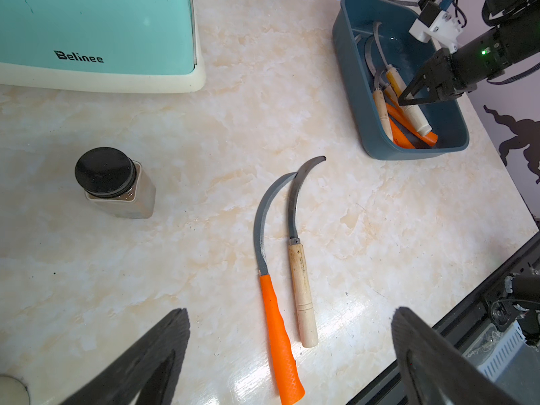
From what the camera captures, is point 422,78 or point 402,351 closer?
point 402,351

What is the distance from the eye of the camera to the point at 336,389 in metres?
0.32

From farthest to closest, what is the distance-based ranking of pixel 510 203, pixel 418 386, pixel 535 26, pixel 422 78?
pixel 510 203 → pixel 422 78 → pixel 535 26 → pixel 418 386

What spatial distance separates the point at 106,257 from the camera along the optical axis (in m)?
0.28

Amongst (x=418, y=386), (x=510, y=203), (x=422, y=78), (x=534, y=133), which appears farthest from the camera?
(x=534, y=133)

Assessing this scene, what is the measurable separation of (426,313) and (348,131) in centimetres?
34.1

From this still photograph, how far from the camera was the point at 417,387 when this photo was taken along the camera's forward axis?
0.08 m

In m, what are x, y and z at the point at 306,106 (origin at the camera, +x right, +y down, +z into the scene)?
(0.070, -0.171, 0.420)

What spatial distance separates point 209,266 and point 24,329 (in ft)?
0.59

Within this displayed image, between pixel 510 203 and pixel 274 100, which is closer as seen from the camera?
pixel 274 100

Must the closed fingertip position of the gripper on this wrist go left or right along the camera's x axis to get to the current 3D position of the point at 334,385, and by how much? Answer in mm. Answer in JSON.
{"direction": "right", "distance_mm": 82}

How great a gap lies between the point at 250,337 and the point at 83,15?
1.248 ft

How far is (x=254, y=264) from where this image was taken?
326 mm

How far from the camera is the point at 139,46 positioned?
0.27 metres

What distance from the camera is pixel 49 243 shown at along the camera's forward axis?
27.4 centimetres

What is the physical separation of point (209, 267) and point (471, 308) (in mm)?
489

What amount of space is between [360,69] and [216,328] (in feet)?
1.47

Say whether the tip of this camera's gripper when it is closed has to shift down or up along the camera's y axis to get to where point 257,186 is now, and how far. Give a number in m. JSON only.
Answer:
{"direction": "up", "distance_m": 0.071}

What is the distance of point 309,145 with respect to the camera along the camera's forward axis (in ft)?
1.31

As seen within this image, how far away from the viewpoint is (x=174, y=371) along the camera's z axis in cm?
9.6

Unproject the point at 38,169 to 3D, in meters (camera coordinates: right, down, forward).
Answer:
(-0.270, -0.036, 0.288)

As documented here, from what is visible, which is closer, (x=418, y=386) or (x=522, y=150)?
(x=418, y=386)

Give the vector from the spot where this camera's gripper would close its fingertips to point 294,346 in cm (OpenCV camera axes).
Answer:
(2.7, 13.7, 21.8)

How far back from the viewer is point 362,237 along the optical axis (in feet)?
1.26

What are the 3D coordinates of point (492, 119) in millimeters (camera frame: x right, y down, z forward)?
(692, -241, 641)

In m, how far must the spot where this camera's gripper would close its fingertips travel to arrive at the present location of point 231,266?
0.23

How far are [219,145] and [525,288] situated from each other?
24.55 inches
